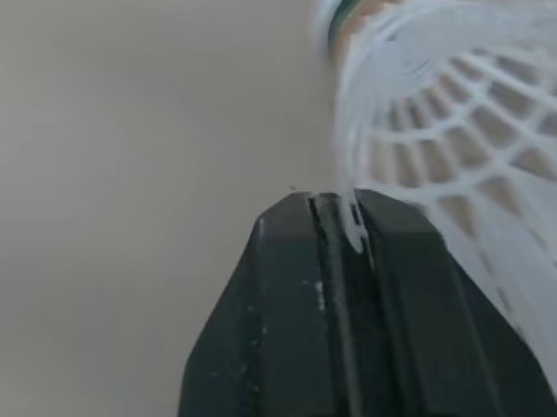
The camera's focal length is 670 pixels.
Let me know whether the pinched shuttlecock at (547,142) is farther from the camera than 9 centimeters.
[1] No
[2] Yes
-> [2]
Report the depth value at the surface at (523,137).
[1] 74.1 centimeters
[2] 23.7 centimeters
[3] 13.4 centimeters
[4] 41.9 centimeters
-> [3]
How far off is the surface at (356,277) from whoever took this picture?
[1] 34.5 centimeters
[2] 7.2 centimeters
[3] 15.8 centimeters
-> [2]
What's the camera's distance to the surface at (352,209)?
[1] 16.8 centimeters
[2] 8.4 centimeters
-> [2]
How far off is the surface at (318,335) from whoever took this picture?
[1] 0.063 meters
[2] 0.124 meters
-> [1]
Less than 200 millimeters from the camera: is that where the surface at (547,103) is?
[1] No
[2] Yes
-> [2]
